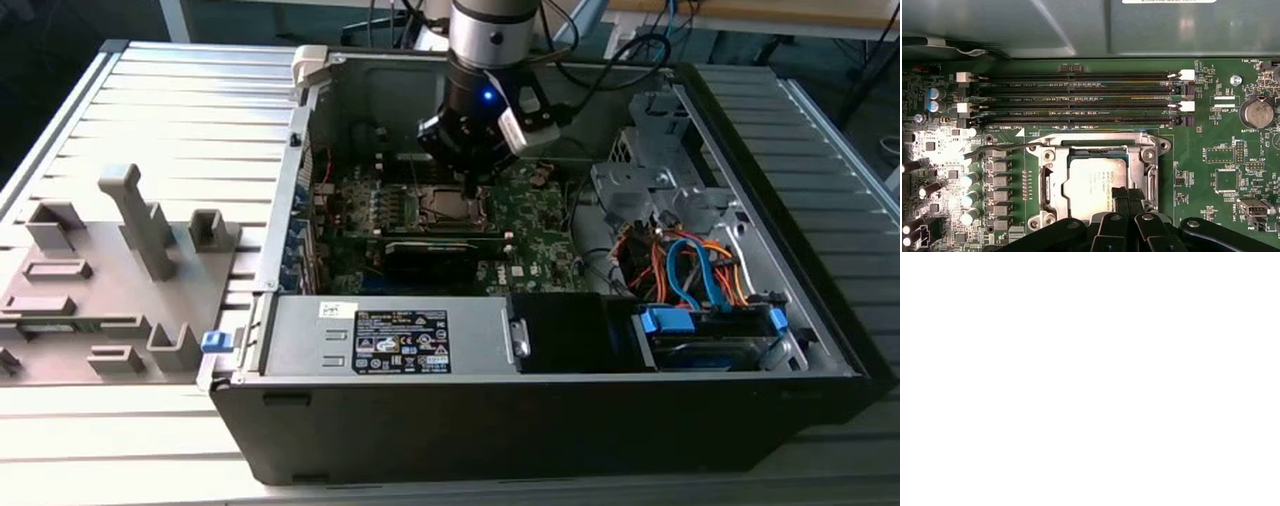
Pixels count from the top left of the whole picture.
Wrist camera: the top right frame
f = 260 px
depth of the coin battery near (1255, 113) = 18.0 cm
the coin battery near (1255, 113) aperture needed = 2.3 cm
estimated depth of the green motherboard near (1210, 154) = 18.6 cm
